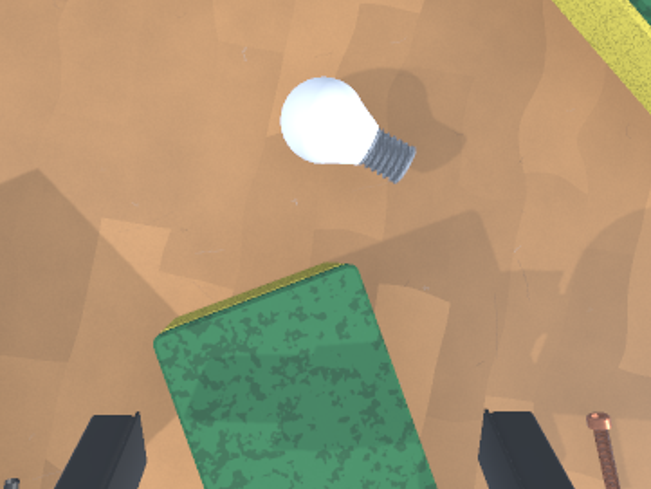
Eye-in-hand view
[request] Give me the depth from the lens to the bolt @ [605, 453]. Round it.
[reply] 0.20 metres
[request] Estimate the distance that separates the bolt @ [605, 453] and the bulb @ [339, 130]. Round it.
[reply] 0.14 metres
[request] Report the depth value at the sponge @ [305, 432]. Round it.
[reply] 0.15 metres
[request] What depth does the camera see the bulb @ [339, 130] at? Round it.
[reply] 0.16 metres
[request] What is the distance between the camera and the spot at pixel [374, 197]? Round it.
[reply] 0.19 metres
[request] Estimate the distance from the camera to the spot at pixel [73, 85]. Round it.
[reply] 0.18 metres
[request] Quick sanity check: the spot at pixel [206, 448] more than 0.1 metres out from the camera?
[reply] Yes
